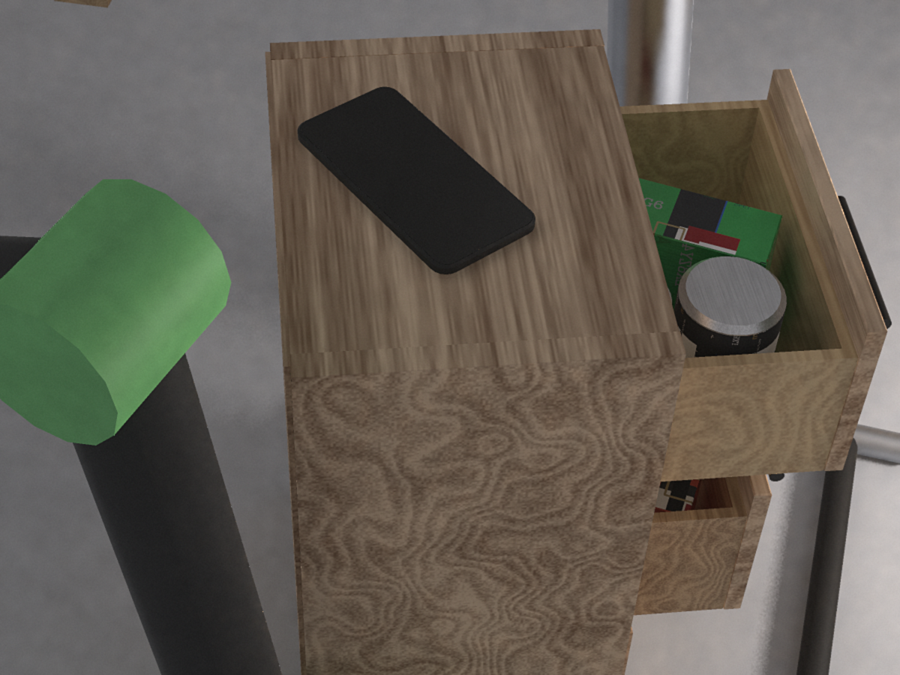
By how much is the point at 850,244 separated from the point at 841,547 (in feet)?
1.514

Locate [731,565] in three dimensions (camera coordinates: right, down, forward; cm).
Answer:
(19.4, 15.6, 120.6)

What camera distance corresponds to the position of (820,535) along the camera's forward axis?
1.480 m

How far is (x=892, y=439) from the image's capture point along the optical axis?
1.545 meters

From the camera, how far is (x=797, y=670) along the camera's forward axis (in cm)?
139.7

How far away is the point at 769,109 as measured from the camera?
120.4cm

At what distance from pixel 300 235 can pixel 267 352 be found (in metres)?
0.591

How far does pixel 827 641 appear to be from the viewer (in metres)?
1.406

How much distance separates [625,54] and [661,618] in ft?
1.520

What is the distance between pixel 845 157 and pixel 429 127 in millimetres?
849

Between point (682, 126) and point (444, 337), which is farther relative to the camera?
point (682, 126)

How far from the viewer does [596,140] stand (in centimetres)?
110.9

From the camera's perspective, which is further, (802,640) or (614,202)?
(802,640)

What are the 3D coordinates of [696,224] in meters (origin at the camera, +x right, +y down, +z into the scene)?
(0.160, -0.073, 1.141)

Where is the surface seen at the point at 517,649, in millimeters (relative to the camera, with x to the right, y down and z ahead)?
(47, 215, 1205)

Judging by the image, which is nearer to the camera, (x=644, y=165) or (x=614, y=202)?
(x=614, y=202)

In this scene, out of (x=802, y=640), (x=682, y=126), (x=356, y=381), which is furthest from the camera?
(x=802, y=640)

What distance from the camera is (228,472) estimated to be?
152.9cm

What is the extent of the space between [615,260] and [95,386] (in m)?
0.346

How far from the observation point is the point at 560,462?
3.452 ft

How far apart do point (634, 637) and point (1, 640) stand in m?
0.511

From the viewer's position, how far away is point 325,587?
1.124m

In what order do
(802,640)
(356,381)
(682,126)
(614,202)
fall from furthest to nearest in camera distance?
(802,640), (682,126), (614,202), (356,381)
